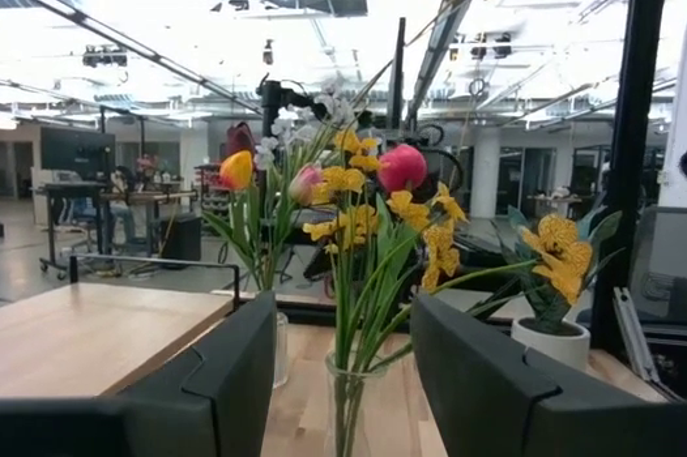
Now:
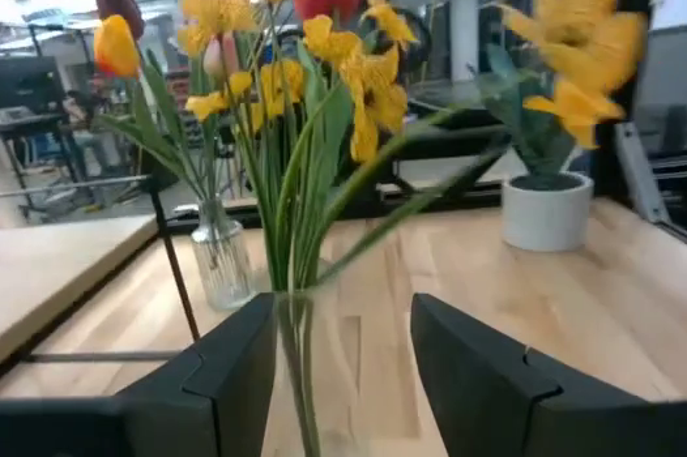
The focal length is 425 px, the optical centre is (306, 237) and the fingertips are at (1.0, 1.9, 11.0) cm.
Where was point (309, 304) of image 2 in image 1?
[361, 385]
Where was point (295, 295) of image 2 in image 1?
[352, 375]
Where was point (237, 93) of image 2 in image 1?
[339, 226]
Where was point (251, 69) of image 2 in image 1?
[348, 211]
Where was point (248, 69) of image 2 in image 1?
[346, 211]
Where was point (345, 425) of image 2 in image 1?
out of view
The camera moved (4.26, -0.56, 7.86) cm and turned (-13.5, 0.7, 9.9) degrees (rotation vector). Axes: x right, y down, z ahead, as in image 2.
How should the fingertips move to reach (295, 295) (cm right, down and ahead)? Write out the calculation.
Match in image 1: (352, 375)
Lens distortion: small
Corrected for the turn = (352, 375) rotated by (13.5, -0.7, -9.9) degrees = (358, 262)
Parallax in x = 358 − 295 = 63 px
Pixels from centre = 358 − 306 = 52 px
Depth = (focal length × move right − pixels from centre × move ahead) / parallax = (425 × 4.26 − 52 × 7.86) / 63 = (1810.5 − 408.72) / 63 = 1401.78 / 63 = 22.3 cm
Right of the camera = (x − centre x) × depth / focal length = (295 − 306) × 22.3 / 425 = -0.6 cm
Down from the camera = (y − centre y) × depth / focal length = (295 − 237) × 22.3 / 425 = 3.0 cm
Offset = (right, down, depth) − fingertips = (-0.6, 3.0, 22.3) − (1.0, 1.9, 11.0) = (-1.6, 1.1, 11.3) cm
Between the fingers? no
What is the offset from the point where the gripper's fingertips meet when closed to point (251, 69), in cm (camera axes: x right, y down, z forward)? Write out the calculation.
Match in image 1: (348, 211)
Lens distortion: small
Corrected for the turn = (348, 211) rotated by (13.5, -0.7, -9.9) degrees = (330, 101)
Parallax in x = 330 − 251 = 79 px
Pixels from centre = 330 − 306 = 24 px
Depth = (focal length × move right − pixels from centre × move ahead) / parallax = (425 × 4.26 − 24 × 7.86) / 79 = (1810.5 − 188.64) / 79 = 1621.86 / 79 = 20.5 cm
Right of the camera = (x − centre x) × depth / focal length = (251 − 306) × 20.5 / 425 = -2.7 cm
Down from the camera = (y − centre y) × depth / focal length = (69 − 237) × 20.5 / 425 = -8.1 cm
Offset = (right, down, depth) − fingertips = (-2.7, -8.1, 20.5) − (1.0, 1.9, 11.0) = (-3.7, -10.0, 9.5) cm
Between the fingers? no
